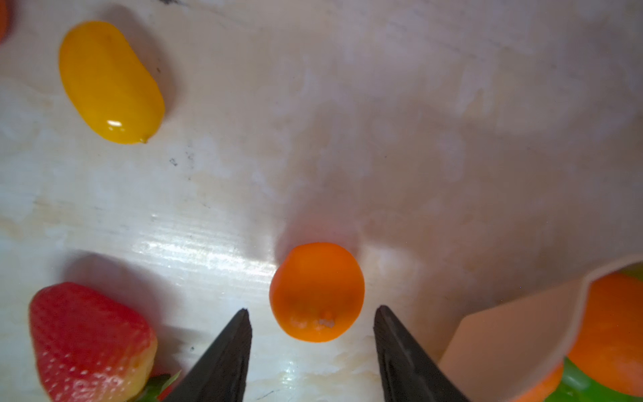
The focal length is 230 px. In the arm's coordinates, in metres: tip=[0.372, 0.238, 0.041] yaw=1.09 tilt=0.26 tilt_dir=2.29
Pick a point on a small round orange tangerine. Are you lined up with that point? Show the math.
Small round orange tangerine: at (318, 279)
Spot straight below the gripper: (315, 322)
Gap right in the image ≈ 0.002 m
Gap up in the image ≈ 0.016 m
Image right, in the arm's axes = (cos(yaw), sin(yaw)) = (cos(1.09), sin(1.09)) = (0.462, 0.887)
Image up, in the arm's axes = (-sin(yaw), cos(yaw)) = (-0.887, 0.462)
Move = gap right · image right + gap up · image up = 0.002 · (0.462, 0.887) + 0.016 · (-0.887, 0.462) = (-0.013, 0.009) m
Goal = tip + move = (0.372, 0.238) + (-0.013, 0.009) = (0.359, 0.247) m
Length of the move = √((-0.013)² + 0.009²) = 0.016 m
Lined up (within 0.02 m)? 0.016 < 0.02, so yes
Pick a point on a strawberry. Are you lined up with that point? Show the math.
Strawberry: at (92, 338)
Spot straight below the gripper: (315, 322)
Gap right in the image ≈ -0.093 m
Gap up in the image ≈ -0.006 m
Image right, in the arm's axes = (cos(yaw), sin(yaw)) = (cos(1.09), sin(1.09)) = (0.462, 0.887)
Image up, in the arm's axes = (-sin(yaw), cos(yaw)) = (-0.887, 0.462)
Move = gap right · image right + gap up · image up = -0.093 · (0.462, 0.887) + (-0.006) · (-0.887, 0.462) = (-0.038, -0.085) m
Goal = tip + move = (0.372, 0.238) + (-0.038, -0.085) = (0.334, 0.153) m
Length of the move = √((-0.038)² + (-0.085)²) = 0.093 m
Lined up (within 0.02 m)? 0.093 ≥ 0.02, so no
